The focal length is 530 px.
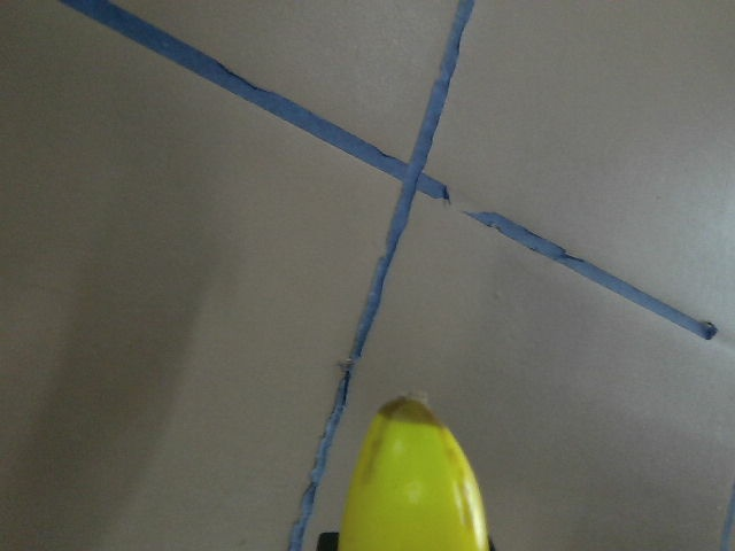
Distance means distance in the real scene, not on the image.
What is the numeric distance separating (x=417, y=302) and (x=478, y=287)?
0.04 metres

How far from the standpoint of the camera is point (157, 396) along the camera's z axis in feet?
0.78

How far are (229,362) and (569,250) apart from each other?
230 mm

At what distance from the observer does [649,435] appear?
1.319ft

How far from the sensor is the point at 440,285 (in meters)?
0.31

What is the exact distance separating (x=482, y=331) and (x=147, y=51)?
229 mm

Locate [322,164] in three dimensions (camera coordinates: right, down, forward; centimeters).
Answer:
(-2.3, -5.7, 26.9)

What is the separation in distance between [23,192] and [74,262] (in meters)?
0.03

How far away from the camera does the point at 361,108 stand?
278mm

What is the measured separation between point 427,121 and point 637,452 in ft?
0.96

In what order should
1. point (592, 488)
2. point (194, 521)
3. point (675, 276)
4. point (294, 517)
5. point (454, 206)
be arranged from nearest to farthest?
point (194, 521) < point (294, 517) < point (454, 206) < point (592, 488) < point (675, 276)

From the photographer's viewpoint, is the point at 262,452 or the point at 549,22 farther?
the point at 549,22

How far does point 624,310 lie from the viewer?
38.2 cm

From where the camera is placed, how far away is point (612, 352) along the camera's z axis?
0.38 meters

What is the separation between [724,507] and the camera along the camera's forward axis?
1.487 ft

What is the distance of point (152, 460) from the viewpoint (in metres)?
0.24

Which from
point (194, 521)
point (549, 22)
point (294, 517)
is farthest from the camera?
point (549, 22)

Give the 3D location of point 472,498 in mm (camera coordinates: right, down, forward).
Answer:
(23, 49, 118)

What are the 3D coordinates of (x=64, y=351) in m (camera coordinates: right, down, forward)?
(-0.126, 0.030, 0.221)

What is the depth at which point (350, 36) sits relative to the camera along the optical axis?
0.895 ft

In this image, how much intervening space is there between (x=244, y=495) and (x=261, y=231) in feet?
0.42

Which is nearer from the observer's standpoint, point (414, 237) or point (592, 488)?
point (414, 237)

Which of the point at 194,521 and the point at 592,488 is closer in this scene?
the point at 194,521
